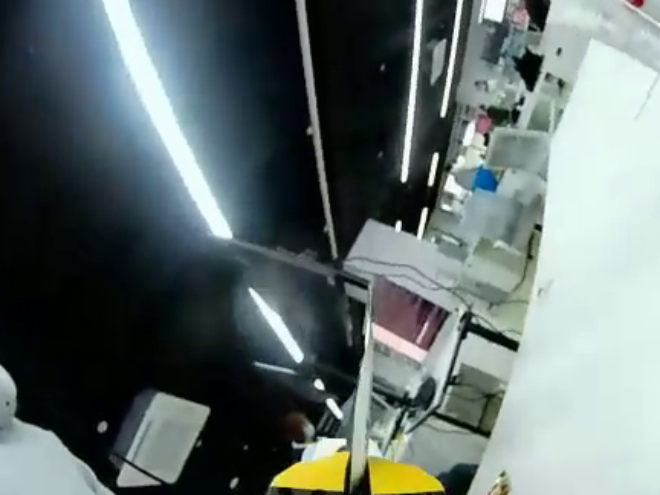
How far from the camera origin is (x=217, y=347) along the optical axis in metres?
2.962

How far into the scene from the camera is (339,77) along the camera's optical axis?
3.315m

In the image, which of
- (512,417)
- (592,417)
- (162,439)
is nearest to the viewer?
(592,417)

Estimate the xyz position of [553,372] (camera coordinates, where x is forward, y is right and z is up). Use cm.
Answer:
(35.4, 31.9, -16.3)

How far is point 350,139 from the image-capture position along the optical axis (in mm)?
4054

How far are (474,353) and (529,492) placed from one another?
174.8 cm

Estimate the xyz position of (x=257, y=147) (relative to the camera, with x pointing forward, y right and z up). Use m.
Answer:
(2.694, -0.629, 0.889)

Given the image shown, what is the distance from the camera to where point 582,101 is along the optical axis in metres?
0.615

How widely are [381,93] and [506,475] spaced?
467.2cm

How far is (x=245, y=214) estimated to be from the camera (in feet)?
9.542

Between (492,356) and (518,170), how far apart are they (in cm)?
124.4

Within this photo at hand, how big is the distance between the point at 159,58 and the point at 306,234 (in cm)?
280.2

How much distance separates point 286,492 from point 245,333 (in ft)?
11.343

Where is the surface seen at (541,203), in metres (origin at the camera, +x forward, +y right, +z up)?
(2.265, 1.725, 0.439)

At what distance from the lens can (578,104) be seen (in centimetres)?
65.6

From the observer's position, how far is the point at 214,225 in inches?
82.47

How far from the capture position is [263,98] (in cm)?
249.5

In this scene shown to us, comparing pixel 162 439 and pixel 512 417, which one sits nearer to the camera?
pixel 512 417

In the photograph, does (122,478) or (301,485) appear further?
(122,478)

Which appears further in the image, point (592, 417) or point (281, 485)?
point (592, 417)

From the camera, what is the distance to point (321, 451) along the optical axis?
0.257 m

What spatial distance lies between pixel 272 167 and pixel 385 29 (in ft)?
8.578

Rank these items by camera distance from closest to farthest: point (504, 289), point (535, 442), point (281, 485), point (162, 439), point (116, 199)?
point (281, 485) < point (535, 442) < point (116, 199) < point (162, 439) < point (504, 289)
